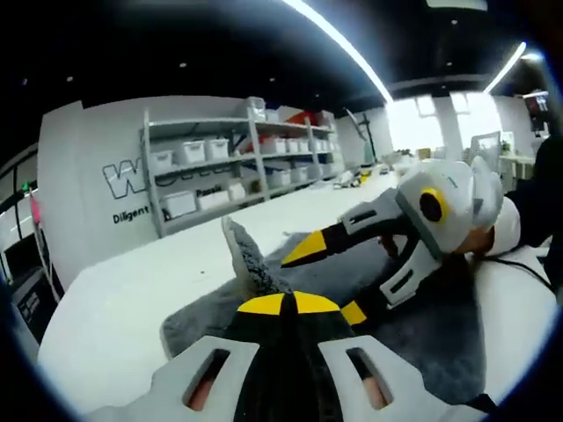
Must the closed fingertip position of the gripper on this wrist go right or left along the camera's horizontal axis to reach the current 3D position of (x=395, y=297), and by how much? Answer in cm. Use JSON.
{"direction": "right", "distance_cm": 9.0}

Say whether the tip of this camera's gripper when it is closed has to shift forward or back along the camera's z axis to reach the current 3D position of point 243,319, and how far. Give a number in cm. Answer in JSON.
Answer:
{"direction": "back", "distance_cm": 4.5}

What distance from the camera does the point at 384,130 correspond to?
4727mm

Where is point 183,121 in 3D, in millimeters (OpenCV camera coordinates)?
(-1179, -1031, 1756)

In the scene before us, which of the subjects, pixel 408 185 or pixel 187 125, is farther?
pixel 187 125

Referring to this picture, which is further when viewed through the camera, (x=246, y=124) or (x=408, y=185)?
(x=246, y=124)

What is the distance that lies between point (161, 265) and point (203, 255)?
13.5 centimetres

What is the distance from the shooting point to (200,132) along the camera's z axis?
7.803 ft

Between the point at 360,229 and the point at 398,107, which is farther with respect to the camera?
the point at 398,107

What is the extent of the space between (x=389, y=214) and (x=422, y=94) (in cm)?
593.5

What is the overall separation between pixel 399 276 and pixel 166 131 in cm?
256.0

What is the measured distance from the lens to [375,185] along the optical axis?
0.981m

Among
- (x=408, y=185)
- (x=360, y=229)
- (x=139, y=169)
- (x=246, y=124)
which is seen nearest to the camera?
(x=408, y=185)

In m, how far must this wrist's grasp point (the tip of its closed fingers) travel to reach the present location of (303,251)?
0.057

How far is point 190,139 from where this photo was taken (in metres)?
2.399

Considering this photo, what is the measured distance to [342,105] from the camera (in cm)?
479.3

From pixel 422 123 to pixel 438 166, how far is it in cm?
576.0

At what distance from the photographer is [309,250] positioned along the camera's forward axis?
0.174m

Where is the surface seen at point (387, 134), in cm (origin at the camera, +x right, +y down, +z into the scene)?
(309.3, -231.7, 469.8)

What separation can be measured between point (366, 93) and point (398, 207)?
5.398m

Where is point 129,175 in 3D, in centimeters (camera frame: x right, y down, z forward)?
(-202.2, -46.0, 177.4)

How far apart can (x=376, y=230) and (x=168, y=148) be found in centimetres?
277.6

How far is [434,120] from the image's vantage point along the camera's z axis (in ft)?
11.307

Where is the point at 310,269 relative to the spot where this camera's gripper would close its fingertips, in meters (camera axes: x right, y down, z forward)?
(0.040, 0.037, 0.143)

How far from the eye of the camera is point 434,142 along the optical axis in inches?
144.07

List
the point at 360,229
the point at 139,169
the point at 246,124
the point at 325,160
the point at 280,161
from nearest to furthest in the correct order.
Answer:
the point at 360,229 < the point at 139,169 < the point at 246,124 < the point at 280,161 < the point at 325,160

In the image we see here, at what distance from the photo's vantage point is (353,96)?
4.135 m
